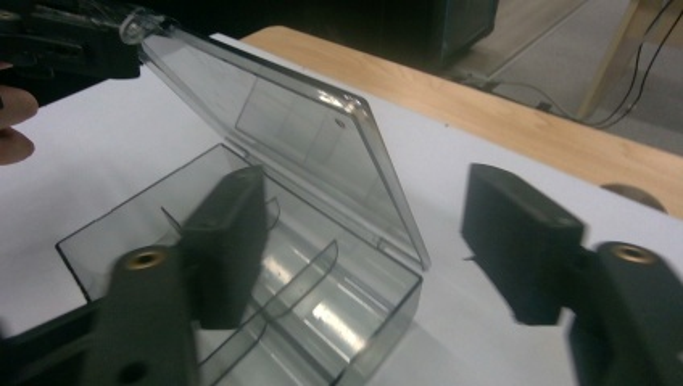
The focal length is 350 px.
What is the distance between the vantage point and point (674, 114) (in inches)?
52.85

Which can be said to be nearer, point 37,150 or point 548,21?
point 37,150

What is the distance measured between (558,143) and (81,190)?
440mm

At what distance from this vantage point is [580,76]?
1.595 metres

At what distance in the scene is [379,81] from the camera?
434 millimetres

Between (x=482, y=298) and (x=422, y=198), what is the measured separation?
8.6cm

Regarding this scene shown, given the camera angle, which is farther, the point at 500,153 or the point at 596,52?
the point at 596,52

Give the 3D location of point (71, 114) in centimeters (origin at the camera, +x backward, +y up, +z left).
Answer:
(-40.6, 9.1, 31.5)

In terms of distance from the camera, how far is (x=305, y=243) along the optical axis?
24.9 centimetres

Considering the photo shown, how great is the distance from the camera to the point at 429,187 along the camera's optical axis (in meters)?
0.276

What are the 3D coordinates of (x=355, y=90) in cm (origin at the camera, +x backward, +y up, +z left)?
(-38.8, 11.3, -1.6)

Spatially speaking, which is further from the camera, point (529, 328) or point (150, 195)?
point (150, 195)

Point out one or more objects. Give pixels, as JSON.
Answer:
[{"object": "box wall", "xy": [387, 314]}]

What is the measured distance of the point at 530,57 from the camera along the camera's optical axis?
5.768 ft

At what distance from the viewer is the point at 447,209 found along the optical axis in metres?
0.259

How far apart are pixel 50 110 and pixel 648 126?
69.63 inches

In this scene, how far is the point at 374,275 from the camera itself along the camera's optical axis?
0.228 metres

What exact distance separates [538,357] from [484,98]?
28.3cm
